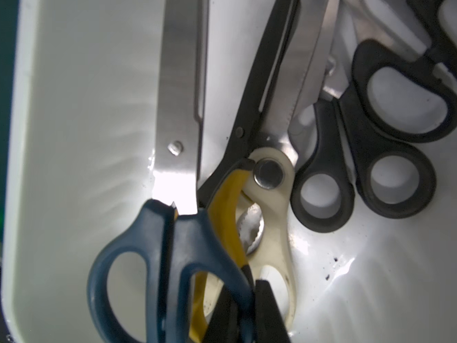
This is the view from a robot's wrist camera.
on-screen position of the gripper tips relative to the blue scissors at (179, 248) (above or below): Below.
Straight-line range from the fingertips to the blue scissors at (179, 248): 3.6 centimeters.
